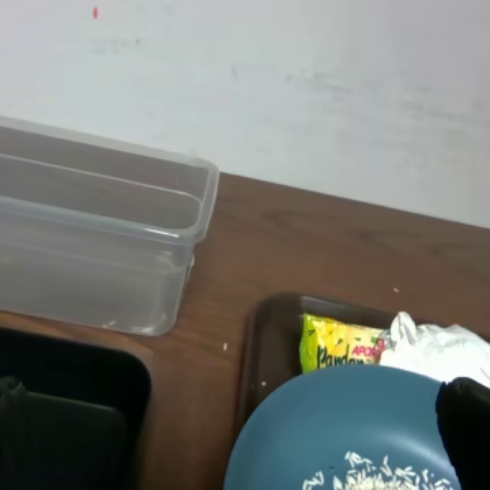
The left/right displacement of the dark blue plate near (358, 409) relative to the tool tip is 0.082 m to the right.
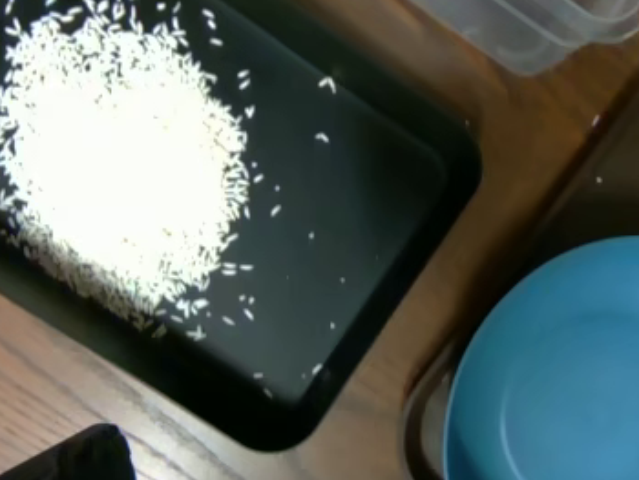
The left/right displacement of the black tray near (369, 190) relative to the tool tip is 0.020 m to the left.
